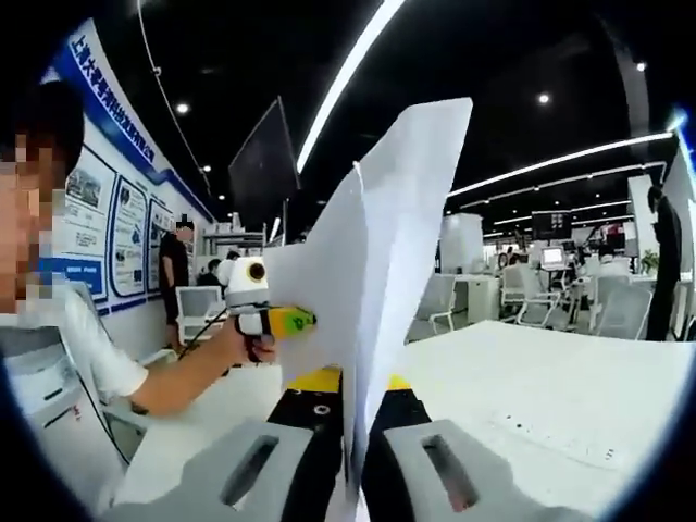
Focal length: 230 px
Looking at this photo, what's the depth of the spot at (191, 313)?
168.9 cm
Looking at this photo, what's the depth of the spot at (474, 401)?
34.0 cm
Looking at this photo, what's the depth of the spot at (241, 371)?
52.5 cm
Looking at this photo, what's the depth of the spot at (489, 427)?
24.9 cm
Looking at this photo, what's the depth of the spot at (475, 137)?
267.8 cm
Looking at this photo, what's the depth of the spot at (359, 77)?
183.6 cm
